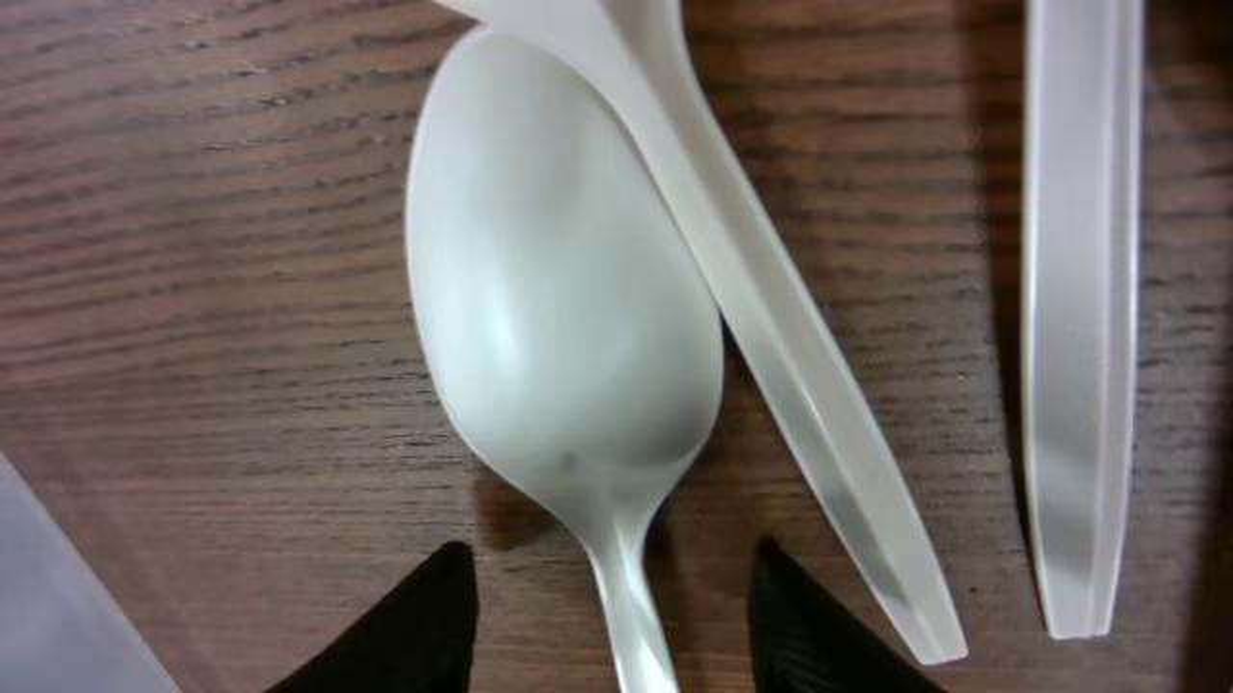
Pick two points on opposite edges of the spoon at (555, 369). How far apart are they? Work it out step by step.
Physical span: about 3.6 cm
Edge pixels: (452, 421), (708, 293)
Span in pixels = sqrt((708 - 452)^2 + (421 - 293)^2) = 286 px
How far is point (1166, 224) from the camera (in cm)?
6.5
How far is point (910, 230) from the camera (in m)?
0.068
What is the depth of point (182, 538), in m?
0.109
